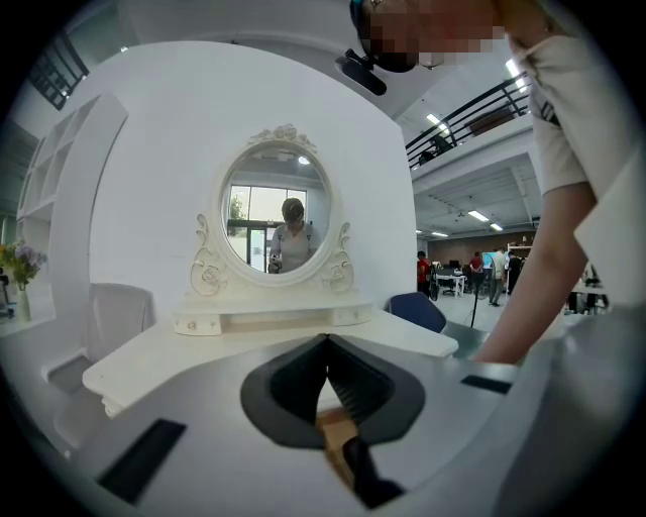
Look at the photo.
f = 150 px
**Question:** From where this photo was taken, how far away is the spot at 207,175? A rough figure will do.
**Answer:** 0.46 metres.

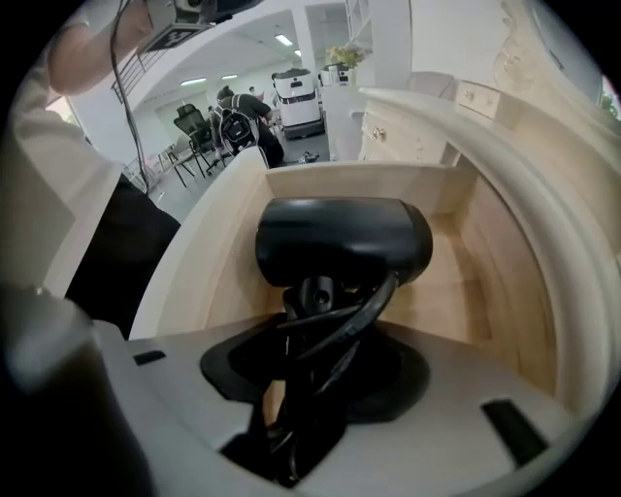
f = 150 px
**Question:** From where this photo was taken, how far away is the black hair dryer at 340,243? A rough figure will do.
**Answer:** 0.09 metres.

